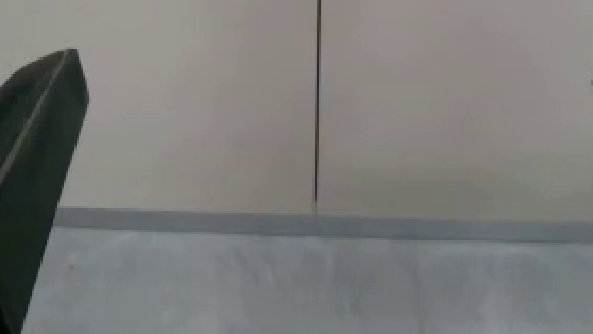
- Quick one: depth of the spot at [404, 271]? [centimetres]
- About 85.3 centimetres
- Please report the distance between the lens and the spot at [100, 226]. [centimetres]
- About 88.9 centimetres
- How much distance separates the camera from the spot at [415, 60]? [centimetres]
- About 61.2 centimetres
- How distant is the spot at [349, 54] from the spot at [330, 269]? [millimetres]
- About 332 millimetres
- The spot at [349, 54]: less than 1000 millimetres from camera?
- Yes
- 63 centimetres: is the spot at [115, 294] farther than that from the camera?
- Yes
